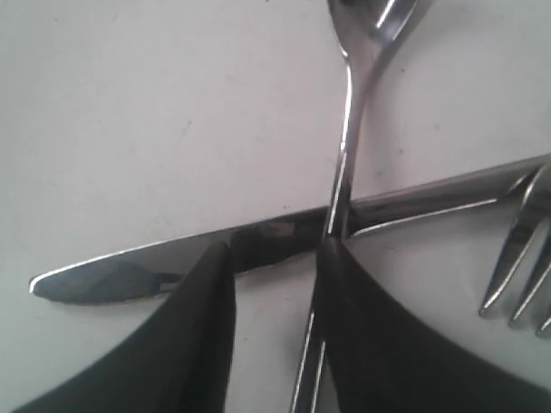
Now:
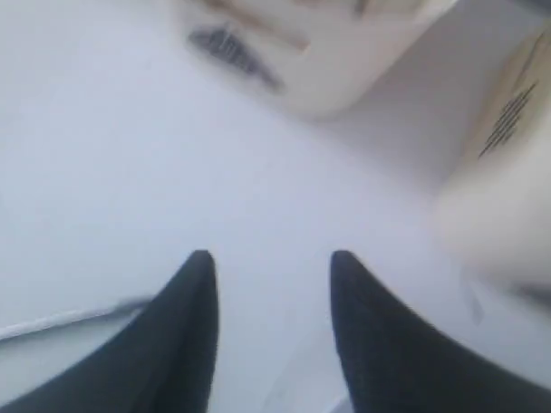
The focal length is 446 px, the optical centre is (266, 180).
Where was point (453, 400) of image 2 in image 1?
on the gripper
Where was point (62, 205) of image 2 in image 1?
out of view
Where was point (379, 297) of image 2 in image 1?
on the gripper
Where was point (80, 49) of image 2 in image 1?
out of view
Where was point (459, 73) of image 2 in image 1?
out of view
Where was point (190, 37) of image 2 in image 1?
out of view
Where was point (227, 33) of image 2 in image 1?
out of view
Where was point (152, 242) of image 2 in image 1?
out of view
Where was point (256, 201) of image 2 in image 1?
out of view
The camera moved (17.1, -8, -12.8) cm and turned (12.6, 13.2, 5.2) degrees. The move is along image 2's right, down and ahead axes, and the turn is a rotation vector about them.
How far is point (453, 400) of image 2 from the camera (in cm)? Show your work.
In image 1: it moves with the camera, so can't triangulate
Depth by eye ≈ 6.3 cm
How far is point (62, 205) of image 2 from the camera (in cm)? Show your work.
In image 1: out of view, so can't triangulate
Depth by eye ≈ 29.8 cm
